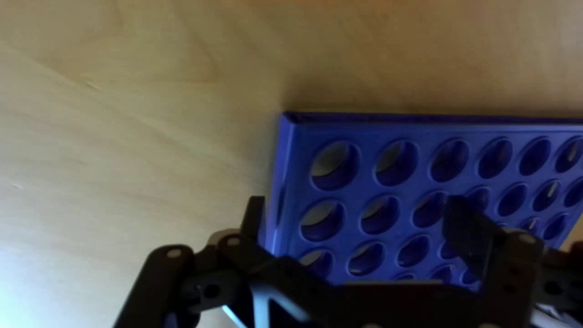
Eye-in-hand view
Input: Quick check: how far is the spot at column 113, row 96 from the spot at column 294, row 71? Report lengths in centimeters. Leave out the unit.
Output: 6.6
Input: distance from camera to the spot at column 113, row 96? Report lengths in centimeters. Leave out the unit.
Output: 11.6
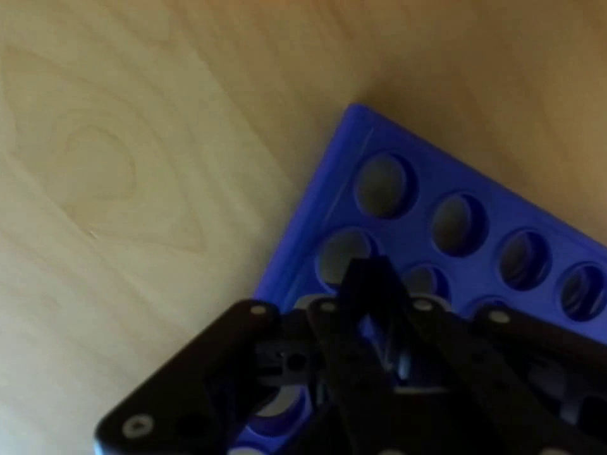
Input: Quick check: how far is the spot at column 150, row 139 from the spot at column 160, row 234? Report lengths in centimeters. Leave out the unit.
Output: 3.7
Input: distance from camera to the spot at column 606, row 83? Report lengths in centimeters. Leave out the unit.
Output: 19.3
